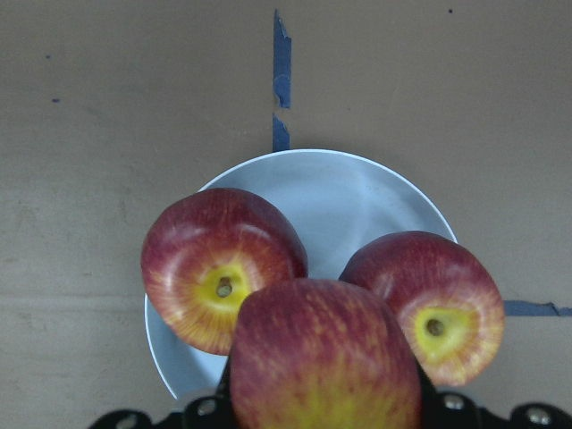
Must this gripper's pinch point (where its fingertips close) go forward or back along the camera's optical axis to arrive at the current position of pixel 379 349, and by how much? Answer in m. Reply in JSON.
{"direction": "back", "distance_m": 0.043}

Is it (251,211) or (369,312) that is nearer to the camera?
(369,312)

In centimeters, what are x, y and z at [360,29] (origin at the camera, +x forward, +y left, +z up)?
(23.4, -4.1, 10.5)

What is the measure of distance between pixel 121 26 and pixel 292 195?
0.134m

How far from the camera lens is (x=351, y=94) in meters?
0.239

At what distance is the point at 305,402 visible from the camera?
0.353 ft

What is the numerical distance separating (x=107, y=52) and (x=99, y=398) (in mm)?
208

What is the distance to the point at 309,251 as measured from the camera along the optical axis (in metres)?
0.246

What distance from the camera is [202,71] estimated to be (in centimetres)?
23.4

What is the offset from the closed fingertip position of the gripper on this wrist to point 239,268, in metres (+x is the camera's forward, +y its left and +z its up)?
(0.018, 0.033, 0.035)

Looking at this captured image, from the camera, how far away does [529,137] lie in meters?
0.245

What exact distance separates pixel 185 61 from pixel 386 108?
118 mm

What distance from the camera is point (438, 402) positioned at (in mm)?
113

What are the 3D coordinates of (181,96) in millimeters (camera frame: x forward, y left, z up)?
(236, 60, 68)

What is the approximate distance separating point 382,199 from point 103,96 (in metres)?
0.169

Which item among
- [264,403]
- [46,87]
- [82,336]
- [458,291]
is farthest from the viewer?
[82,336]

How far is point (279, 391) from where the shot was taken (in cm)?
11.0

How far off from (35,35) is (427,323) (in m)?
0.256

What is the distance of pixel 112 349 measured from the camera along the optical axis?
0.837 ft

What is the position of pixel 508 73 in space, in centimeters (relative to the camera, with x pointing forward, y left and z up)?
(24.0, -12.8, 8.3)

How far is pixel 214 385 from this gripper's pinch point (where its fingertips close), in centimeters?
11.8

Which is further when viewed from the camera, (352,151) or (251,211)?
(352,151)

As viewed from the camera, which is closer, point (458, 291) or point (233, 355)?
point (233, 355)

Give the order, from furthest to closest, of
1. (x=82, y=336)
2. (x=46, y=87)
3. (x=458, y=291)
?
(x=82, y=336) > (x=46, y=87) > (x=458, y=291)

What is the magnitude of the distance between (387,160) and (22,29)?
0.218 m

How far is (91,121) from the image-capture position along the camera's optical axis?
0.775ft

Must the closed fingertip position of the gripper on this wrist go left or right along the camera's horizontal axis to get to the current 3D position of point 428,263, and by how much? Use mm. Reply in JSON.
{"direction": "right", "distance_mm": 52}
